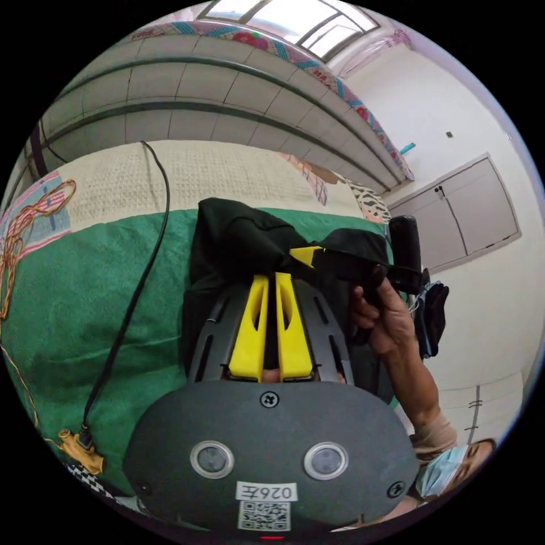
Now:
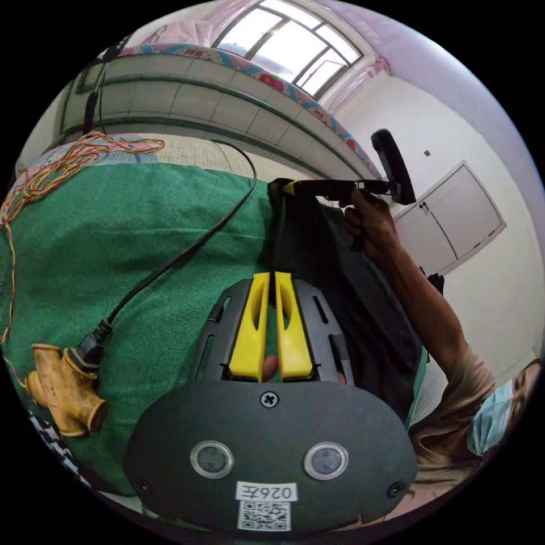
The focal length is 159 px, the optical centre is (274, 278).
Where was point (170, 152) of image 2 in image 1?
[79, 200]
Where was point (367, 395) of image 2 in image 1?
on the gripper
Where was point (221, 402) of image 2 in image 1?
on the gripper
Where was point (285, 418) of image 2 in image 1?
on the gripper
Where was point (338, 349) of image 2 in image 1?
on the gripper
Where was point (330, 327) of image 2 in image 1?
on the gripper
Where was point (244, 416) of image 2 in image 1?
on the gripper
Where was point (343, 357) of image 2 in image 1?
on the gripper
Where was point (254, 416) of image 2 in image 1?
on the gripper
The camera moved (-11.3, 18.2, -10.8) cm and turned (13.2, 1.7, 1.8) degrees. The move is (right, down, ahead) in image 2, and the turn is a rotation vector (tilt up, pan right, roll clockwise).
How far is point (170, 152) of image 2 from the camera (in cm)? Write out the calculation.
Same point in image 1: (79, 200)
Lens distortion: too large to triangulate
Depth ≈ 24.2 cm
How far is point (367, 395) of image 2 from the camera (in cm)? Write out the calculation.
Same point in image 1: it moves with the camera, so can't triangulate
Depth ≈ 4.5 cm
